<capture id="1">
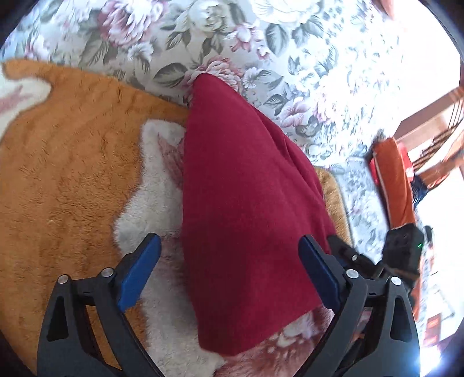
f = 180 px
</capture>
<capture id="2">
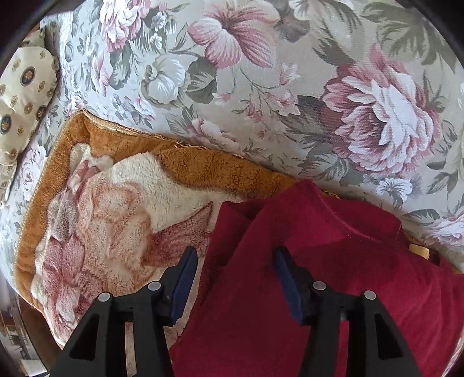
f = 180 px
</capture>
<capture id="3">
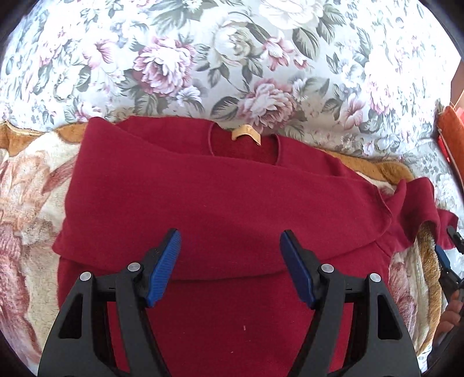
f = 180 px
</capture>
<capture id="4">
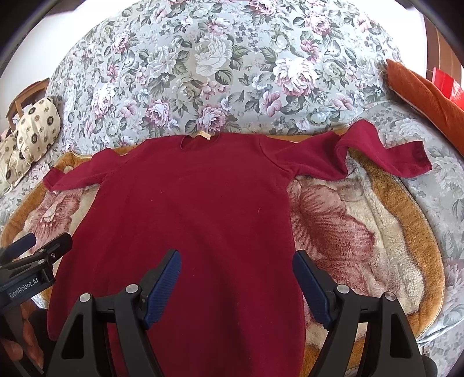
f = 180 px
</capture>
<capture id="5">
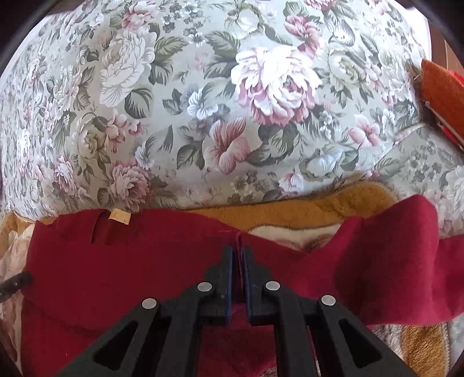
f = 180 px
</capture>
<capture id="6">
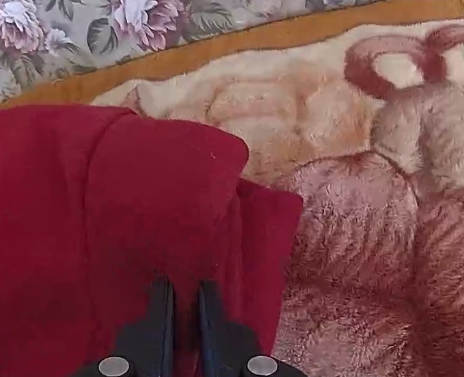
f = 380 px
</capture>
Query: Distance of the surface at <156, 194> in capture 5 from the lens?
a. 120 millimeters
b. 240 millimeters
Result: b. 240 millimeters
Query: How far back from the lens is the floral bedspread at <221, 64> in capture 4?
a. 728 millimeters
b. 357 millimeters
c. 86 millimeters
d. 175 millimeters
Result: b. 357 millimeters
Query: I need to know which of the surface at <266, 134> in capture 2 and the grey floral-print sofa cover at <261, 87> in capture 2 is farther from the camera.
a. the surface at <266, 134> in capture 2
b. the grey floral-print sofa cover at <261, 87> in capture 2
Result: a. the surface at <266, 134> in capture 2
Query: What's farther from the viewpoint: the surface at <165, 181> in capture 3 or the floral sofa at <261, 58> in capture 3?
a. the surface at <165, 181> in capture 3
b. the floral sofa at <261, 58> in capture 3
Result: b. the floral sofa at <261, 58> in capture 3
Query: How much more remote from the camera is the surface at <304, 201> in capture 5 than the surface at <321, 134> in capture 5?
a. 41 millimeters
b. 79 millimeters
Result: a. 41 millimeters
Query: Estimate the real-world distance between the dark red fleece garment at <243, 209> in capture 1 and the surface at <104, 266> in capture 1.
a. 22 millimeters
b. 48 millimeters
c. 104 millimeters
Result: c. 104 millimeters
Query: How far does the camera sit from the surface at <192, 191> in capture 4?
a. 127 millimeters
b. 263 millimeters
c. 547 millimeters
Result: b. 263 millimeters
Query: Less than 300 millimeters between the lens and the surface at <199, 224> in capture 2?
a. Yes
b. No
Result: a. Yes
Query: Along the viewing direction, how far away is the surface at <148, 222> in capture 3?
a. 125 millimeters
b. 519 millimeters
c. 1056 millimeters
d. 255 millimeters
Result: a. 125 millimeters
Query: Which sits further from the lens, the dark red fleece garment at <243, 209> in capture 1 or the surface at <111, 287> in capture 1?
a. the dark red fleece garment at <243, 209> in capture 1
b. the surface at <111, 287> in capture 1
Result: a. the dark red fleece garment at <243, 209> in capture 1
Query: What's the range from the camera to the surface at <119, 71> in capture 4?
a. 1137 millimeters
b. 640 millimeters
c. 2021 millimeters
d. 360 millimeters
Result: d. 360 millimeters
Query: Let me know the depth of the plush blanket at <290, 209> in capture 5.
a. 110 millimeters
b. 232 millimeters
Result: b. 232 millimeters
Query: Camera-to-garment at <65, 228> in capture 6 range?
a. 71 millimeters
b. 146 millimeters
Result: b. 146 millimeters
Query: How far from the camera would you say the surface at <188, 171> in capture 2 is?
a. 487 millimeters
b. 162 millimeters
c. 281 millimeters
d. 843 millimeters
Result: b. 162 millimeters
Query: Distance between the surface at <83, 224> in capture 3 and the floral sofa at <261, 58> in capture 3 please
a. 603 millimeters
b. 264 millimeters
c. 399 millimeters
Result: b. 264 millimeters
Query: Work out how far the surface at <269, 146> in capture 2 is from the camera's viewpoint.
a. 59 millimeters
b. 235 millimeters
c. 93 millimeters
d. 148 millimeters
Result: d. 148 millimeters
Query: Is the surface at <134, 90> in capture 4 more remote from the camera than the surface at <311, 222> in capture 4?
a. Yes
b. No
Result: a. Yes
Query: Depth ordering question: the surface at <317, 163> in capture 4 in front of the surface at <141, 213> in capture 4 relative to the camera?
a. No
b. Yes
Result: a. No
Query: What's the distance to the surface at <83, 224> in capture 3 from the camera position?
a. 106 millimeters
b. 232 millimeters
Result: a. 106 millimeters
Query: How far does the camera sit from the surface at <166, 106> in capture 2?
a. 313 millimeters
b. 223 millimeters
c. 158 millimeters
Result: c. 158 millimeters
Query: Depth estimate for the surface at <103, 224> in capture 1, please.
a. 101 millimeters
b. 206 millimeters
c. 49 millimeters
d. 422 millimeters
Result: a. 101 millimeters
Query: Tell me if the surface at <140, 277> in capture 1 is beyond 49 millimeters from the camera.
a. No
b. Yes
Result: b. Yes
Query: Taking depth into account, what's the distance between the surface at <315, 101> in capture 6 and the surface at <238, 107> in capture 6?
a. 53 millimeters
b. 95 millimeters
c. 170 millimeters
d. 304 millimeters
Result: a. 53 millimeters
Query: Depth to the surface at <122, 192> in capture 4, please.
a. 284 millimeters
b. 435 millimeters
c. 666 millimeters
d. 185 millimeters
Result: a. 284 millimeters
